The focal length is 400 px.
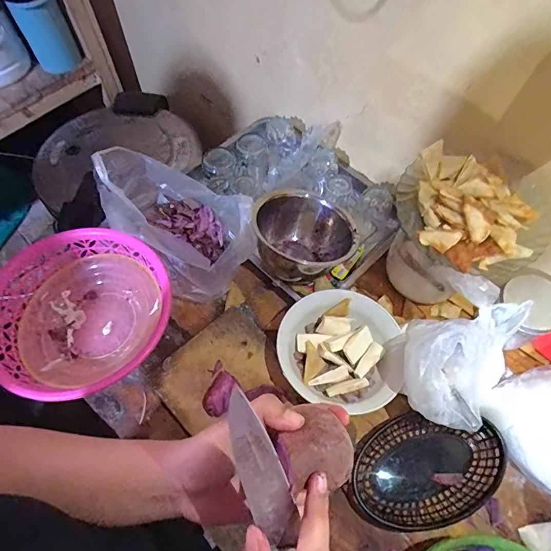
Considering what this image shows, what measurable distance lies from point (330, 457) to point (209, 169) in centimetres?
56.5

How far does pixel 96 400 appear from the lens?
22.94 inches

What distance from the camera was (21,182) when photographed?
1.182m

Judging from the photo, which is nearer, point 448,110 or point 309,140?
point 448,110

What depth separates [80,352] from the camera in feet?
1.997

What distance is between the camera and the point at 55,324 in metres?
0.632

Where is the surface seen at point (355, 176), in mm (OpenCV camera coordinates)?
(160, -198, 795)

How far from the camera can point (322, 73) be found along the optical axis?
0.703 meters

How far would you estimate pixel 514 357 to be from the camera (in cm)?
64.7

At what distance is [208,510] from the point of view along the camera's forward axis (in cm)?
28.6

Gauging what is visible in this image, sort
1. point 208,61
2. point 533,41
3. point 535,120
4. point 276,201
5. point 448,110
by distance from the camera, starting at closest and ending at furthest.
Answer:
point 533,41 → point 535,120 → point 448,110 → point 276,201 → point 208,61

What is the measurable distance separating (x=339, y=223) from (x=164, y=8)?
0.942 meters

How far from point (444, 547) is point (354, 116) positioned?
2.119 ft

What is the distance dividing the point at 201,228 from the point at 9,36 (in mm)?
662

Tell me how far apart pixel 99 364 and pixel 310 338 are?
0.316 m

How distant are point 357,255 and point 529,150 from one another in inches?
11.47

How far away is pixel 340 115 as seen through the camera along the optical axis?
2.375 feet

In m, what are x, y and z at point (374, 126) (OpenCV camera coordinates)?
(0.172, -0.259, 0.695)

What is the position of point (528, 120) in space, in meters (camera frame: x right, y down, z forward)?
(0.320, -0.196, 0.504)

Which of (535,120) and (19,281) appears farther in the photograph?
(19,281)

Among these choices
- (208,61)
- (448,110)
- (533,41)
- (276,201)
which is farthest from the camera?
(208,61)

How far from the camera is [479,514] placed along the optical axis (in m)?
0.521

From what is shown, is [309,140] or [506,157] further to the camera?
[309,140]
